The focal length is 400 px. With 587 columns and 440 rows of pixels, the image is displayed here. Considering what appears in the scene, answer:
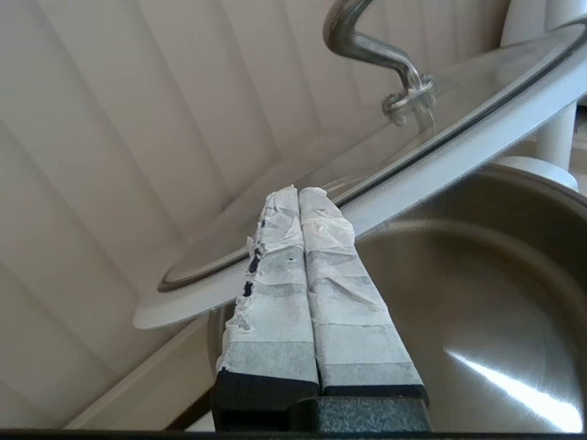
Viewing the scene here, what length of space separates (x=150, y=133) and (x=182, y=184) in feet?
0.216

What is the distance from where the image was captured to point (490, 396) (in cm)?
33.7

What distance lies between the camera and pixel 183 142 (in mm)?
410

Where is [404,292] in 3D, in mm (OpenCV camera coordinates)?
(116, 76, 427)

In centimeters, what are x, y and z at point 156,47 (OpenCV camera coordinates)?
(-12.7, -16.0, 36.1)

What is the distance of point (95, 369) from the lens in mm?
429

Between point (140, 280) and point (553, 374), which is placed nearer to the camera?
point (553, 374)

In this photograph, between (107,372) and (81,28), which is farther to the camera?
(107,372)

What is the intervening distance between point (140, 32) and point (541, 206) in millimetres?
384

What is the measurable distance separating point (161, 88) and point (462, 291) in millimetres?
358

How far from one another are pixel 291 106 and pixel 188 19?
158mm

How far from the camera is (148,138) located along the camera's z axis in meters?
0.384

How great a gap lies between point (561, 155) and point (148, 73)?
437 millimetres

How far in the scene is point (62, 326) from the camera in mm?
387

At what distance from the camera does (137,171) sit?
0.388 m

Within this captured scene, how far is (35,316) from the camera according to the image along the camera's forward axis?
36.7 cm

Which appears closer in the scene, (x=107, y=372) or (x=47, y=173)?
(x=47, y=173)

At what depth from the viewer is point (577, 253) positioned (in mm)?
336

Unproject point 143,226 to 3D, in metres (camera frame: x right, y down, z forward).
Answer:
(-0.159, 0.007, 0.411)

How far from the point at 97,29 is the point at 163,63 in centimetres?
6.3

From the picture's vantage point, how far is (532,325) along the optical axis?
358mm
